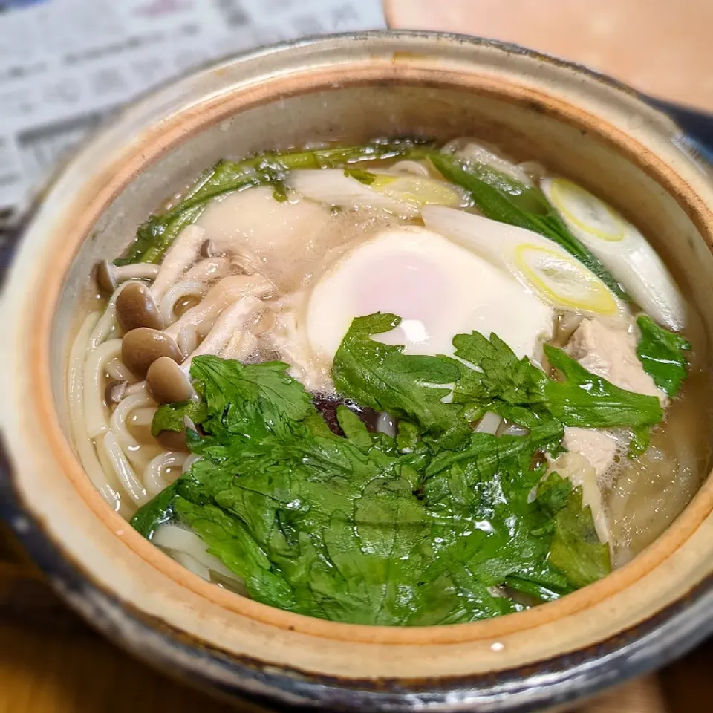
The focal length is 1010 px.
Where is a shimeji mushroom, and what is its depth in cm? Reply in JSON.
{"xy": [215, 307], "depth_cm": 27.0}
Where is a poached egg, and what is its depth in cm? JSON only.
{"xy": [424, 297], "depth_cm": 27.6}
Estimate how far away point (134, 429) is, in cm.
25.4
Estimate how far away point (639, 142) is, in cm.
26.8
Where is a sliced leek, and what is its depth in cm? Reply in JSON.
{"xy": [526, 261], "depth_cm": 28.0}
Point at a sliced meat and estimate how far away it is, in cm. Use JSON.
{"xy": [612, 355], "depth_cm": 26.1}
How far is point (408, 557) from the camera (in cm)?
22.0
